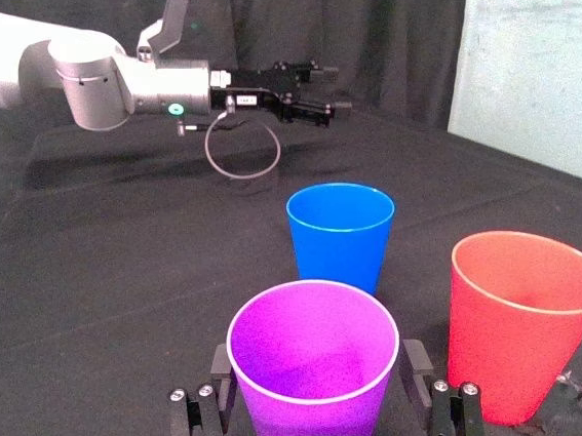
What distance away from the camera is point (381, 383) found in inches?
5.59

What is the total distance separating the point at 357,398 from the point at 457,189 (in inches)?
14.73

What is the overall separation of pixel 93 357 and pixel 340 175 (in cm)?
33.5

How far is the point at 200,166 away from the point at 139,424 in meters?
0.374

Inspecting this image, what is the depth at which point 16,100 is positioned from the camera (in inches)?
15.76

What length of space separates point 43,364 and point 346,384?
0.618ft

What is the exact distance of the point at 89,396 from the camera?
0.224 metres

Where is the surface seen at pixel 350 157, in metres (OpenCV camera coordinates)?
(0.080, -0.081, 0.547)

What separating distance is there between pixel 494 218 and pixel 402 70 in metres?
0.641

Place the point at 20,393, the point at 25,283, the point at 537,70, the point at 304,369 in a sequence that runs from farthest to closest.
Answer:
1. the point at 537,70
2. the point at 25,283
3. the point at 20,393
4. the point at 304,369

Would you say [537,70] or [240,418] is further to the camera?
[537,70]

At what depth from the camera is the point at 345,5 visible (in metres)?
0.846

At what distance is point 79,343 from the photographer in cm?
26.2

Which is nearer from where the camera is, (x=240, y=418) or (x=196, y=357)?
(x=240, y=418)

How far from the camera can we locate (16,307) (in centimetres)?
29.6

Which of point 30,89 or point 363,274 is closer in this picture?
point 363,274

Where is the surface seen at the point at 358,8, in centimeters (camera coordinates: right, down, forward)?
(14.2, -43.8, 85.5)

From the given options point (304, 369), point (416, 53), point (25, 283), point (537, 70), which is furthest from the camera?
point (416, 53)

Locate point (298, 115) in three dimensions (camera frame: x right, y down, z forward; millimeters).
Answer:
(8, -107, 427)

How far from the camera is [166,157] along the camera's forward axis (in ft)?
1.882

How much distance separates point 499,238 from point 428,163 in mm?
326

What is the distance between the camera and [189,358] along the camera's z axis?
24.7 cm

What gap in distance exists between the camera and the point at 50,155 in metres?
0.600
